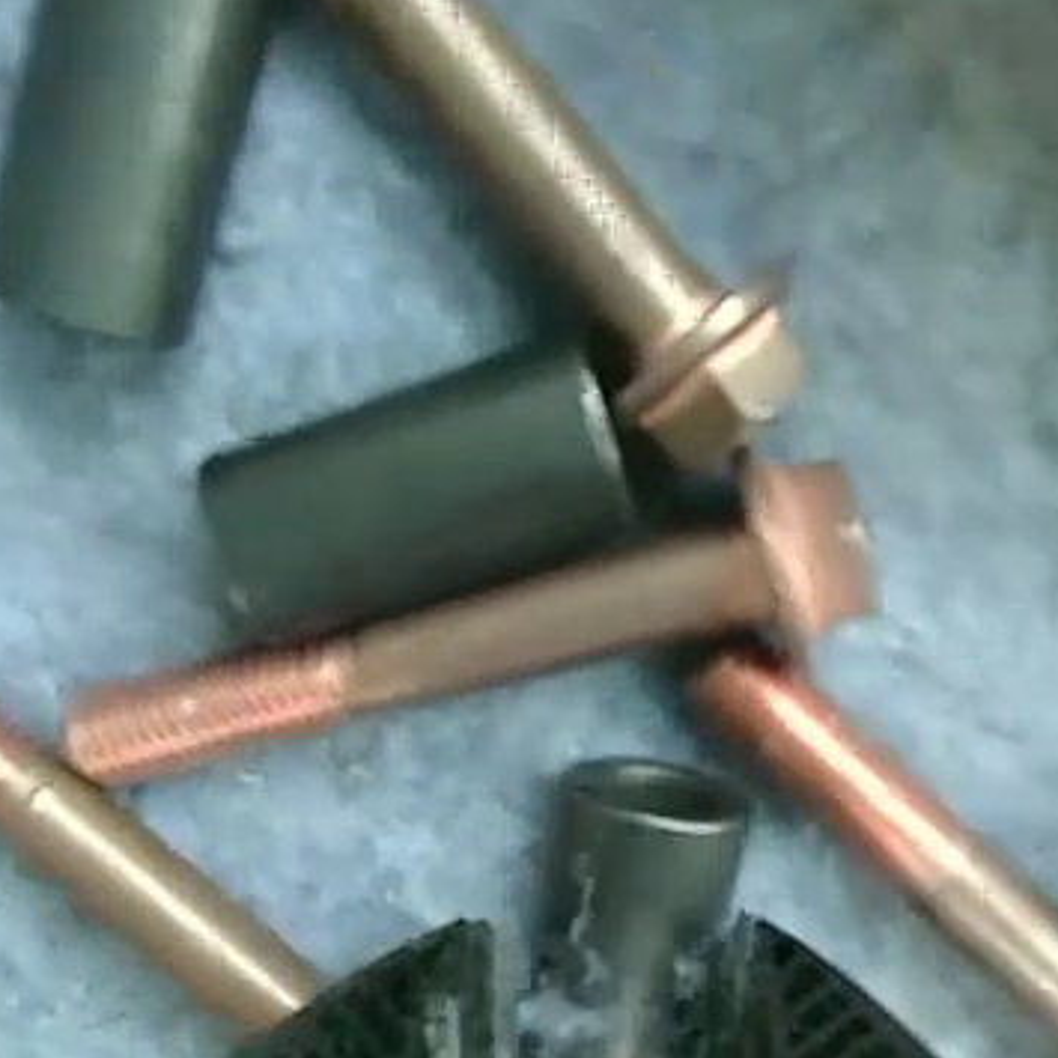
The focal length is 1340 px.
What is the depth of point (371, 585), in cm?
11.2
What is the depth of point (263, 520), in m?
0.11
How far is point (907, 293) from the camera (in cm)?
11.9
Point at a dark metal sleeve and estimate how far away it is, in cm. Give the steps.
Location: (141, 75)
Opposite edges: (13, 122), (228, 170)
Apparent size = √((228 - 13)² + (170 - 122)²) = 220 px
Real size ≈ 1.6 cm
Distance = focal length · real size / apparent size = 1340 · 1.6 / 220 = 9.7 cm
